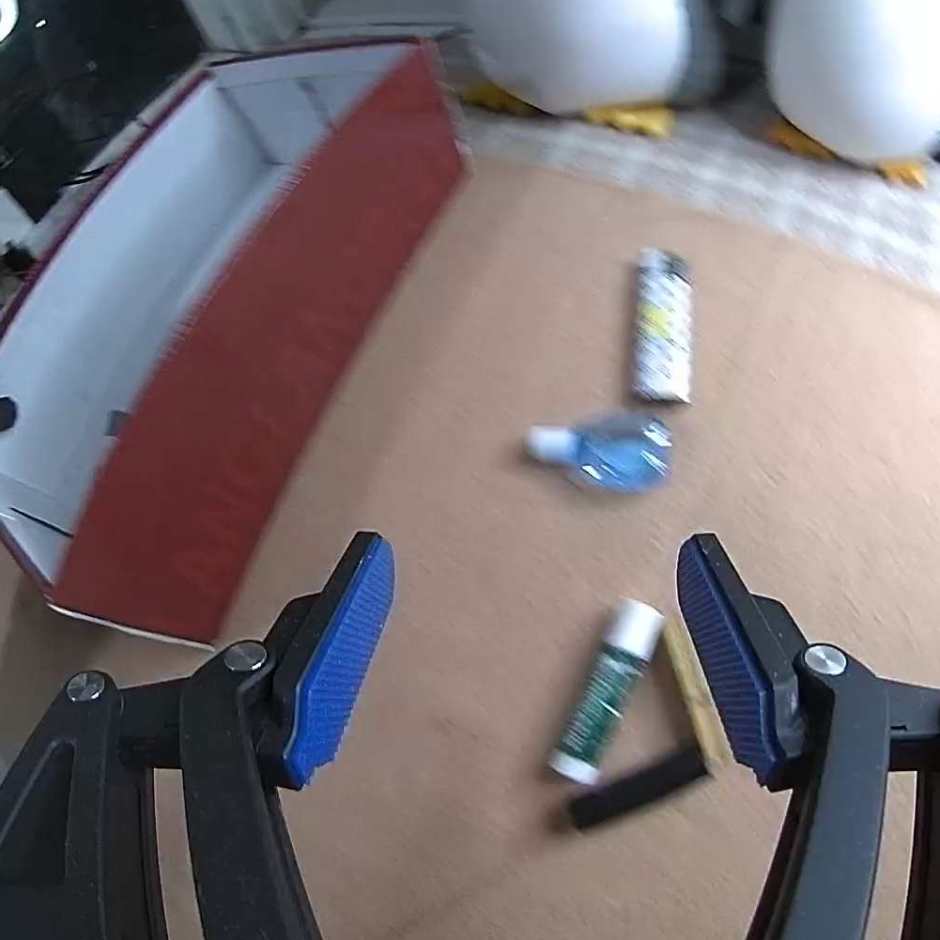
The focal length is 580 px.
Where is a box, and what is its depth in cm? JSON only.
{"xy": [269, 343], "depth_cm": 23.0}
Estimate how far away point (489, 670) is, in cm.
21.0
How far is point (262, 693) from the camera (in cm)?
6.8
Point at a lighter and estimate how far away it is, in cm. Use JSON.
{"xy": [663, 329], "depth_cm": 25.8}
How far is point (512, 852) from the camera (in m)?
0.172
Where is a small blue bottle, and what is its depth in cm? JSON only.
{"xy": [616, 452], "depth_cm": 23.5}
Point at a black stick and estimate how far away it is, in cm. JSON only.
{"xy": [644, 785], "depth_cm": 16.8}
